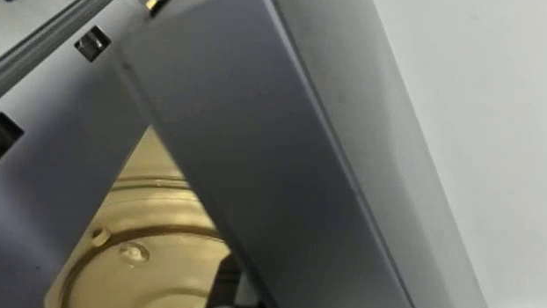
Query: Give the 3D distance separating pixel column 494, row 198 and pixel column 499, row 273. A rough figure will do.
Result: 67 mm
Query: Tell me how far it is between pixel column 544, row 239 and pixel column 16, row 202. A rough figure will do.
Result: 347 mm
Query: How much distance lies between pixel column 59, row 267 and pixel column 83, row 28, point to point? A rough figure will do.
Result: 127 mm
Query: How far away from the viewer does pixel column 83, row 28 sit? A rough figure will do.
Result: 277 mm
